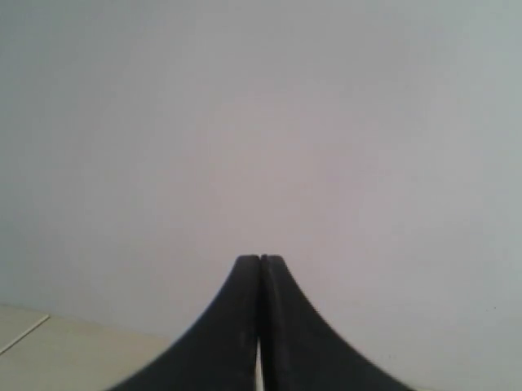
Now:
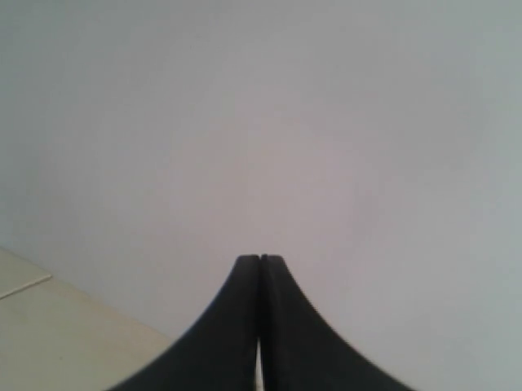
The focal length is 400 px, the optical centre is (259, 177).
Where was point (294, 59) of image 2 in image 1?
[221, 33]
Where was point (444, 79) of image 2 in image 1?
[371, 17]
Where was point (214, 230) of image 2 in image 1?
[190, 223]
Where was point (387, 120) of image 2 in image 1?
[327, 72]
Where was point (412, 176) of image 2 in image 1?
[365, 120]
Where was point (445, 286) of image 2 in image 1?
[423, 216]
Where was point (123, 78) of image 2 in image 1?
[56, 97]
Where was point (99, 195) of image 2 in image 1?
[67, 219]
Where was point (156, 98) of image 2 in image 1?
[95, 109]
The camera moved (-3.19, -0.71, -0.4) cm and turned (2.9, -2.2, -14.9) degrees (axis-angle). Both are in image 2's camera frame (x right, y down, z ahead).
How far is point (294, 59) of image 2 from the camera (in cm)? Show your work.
In image 1: (221, 33)
Lens distortion: small
With the camera's turn undone = (221, 33) rotated by (-2.9, 2.2, 14.9) degrees = (272, 53)
Disparity in x = 272 - 294 = -22 px
Pixels from centre = 272 - 259 = 13 px
Depth = (focal length × move right - pixels from centre × move ahead) / disparity = (400 × (-3.19) - 13 × (-0.4)) / (-22) = (-1276 - (-5.2)) / (-22) = -1270.8 / (-22) = 57.8 cm
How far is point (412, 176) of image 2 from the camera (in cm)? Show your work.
In image 1: (365, 120)
Lens distortion: small
With the camera's turn undone = (365, 120) rotated by (-2.9, 2.2, 14.9) degrees = (390, 171)
Disparity in x = 390 - 412 = -22 px
Pixels from centre = 390 - 259 = 131 px
Depth = (focal length × move right - pixels from centre × move ahead) / disparity = (400 × (-3.19) - 131 × (-0.4)) / (-22) = (-1276 - (-52.4)) / (-22) = -1223.6 / (-22) = 55.6 cm
